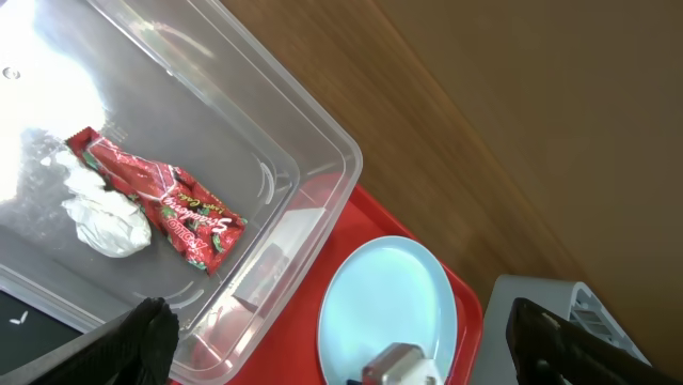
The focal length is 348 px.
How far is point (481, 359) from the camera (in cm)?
43.2
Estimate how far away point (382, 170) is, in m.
0.41
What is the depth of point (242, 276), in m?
0.28
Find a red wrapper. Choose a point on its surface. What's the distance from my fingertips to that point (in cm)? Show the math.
Where the fingertips would meet: pixel (338, 317), depth ≈ 9.5 cm
Red wrapper: pixel (160, 197), depth ≈ 26.1 cm
Ahead = object depth − fingertip depth = 26.1 − 9.5 = 16.6 cm
Right of the fingertips ≈ -13.7 cm
Down from the fingertips ≈ -3.0 cm
Distance = √(ahead² + right² + down²) = √(16.6² + (-13.7)² + (-3.0)²) = 21.7 cm
